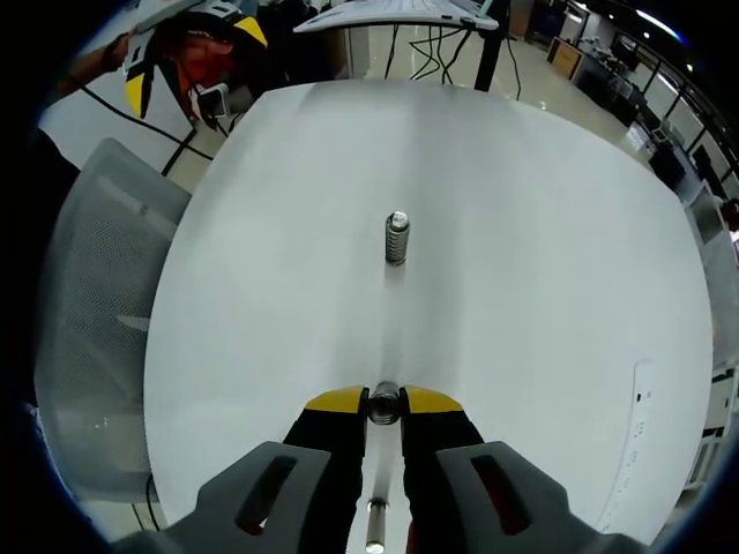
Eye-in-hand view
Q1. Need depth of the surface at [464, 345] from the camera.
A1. 0.173 metres.

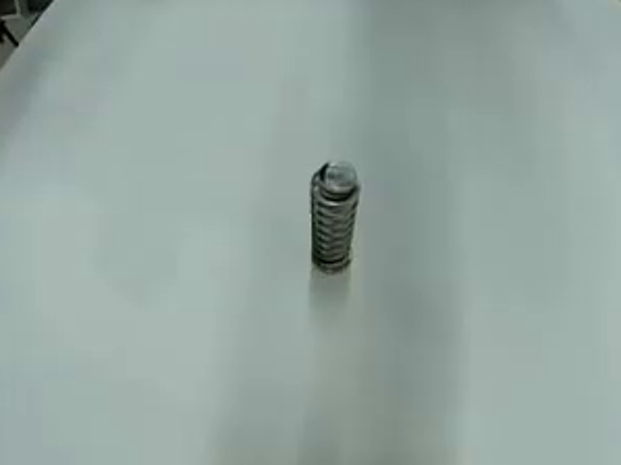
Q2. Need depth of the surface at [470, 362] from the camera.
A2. 0.163 metres.

